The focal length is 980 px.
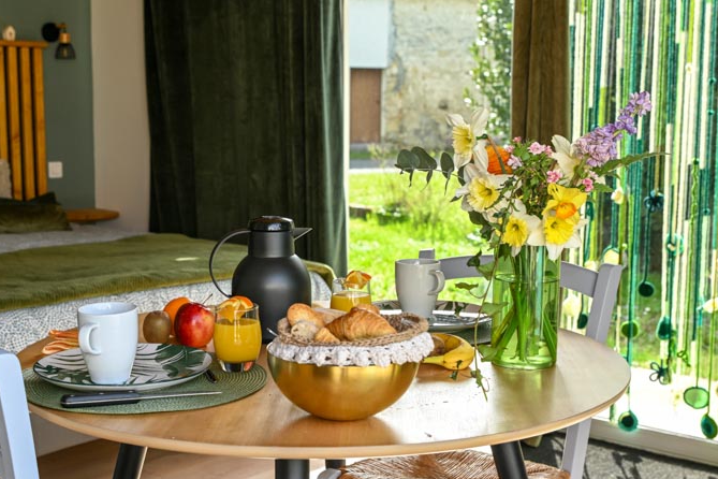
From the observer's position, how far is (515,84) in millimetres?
3602

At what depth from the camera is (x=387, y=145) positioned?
6689 mm

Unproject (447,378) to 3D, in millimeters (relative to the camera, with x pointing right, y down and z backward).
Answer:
(145, 231, -1636)

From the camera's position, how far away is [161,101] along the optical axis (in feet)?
17.3

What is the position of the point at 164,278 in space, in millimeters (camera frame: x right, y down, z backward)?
(-654, 132, -3265)

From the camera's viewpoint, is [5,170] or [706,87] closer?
[706,87]

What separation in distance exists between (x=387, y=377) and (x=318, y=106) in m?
3.18

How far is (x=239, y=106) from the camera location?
4785 millimetres

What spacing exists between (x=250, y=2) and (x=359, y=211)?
1951mm

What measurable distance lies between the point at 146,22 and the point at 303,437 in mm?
4411

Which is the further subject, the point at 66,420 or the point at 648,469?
the point at 648,469

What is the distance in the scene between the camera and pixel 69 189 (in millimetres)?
5339

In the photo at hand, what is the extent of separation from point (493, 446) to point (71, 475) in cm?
201

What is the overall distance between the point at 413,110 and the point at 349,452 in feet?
18.5

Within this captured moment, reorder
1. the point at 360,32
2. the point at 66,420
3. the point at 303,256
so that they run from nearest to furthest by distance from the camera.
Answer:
the point at 66,420
the point at 303,256
the point at 360,32

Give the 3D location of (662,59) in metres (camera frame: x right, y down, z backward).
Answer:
(1.02, -0.61, -3.38)

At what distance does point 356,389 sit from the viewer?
133 centimetres

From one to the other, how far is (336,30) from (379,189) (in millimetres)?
2025

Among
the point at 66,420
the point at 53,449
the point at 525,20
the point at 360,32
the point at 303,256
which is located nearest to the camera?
the point at 66,420

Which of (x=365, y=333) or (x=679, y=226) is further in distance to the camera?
(x=679, y=226)

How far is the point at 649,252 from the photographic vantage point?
345cm

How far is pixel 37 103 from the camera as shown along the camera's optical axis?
509 centimetres

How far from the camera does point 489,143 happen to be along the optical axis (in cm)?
166
